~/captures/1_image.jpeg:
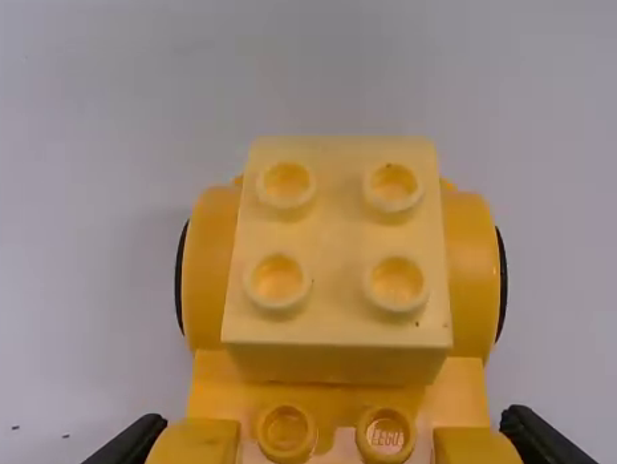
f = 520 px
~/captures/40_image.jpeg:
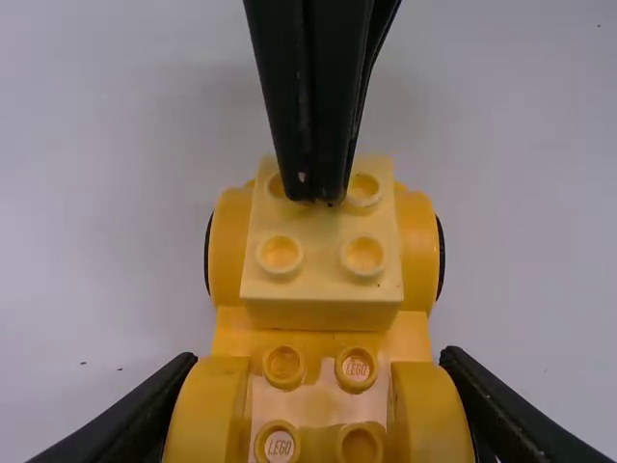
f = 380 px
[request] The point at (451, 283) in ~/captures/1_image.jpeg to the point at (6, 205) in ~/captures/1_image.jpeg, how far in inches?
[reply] 4.6
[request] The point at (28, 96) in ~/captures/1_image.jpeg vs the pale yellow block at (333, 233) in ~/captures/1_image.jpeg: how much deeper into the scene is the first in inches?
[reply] 3.2
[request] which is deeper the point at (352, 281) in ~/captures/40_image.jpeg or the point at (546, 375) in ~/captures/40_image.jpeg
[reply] point at (546, 375) in ~/captures/40_image.jpeg
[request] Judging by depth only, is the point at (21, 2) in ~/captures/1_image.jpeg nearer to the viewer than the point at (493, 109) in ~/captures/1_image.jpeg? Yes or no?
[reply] No
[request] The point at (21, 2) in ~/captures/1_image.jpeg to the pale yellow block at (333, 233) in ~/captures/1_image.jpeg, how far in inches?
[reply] 6.8
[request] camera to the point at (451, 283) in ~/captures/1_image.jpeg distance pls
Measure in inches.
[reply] 3.4
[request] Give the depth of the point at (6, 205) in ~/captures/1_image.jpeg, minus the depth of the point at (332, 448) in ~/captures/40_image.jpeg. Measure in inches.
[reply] 2.5
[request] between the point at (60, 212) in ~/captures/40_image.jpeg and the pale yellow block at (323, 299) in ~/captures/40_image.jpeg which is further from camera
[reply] point at (60, 212) in ~/captures/40_image.jpeg
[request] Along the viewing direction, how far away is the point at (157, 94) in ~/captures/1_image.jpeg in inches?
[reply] 6.3
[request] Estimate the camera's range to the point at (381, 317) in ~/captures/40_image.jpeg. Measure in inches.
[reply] 3.2
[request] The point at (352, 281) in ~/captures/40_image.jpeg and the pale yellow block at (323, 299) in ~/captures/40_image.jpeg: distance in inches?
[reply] 0.3
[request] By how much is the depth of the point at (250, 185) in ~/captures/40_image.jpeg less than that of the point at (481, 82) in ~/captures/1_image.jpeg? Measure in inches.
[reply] 2.2
